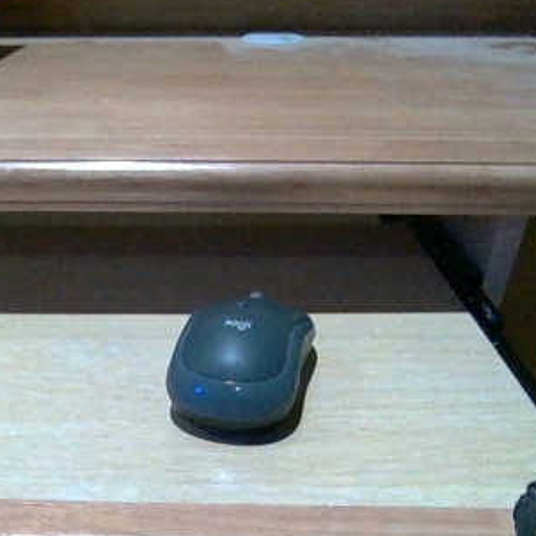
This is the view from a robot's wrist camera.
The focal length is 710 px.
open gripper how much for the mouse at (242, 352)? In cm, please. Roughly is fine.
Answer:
5 centimetres
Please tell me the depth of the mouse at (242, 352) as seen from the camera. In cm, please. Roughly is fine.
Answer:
28 centimetres
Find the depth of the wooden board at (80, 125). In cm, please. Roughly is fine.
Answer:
42 centimetres
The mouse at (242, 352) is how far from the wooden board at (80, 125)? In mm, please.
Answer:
206 millimetres
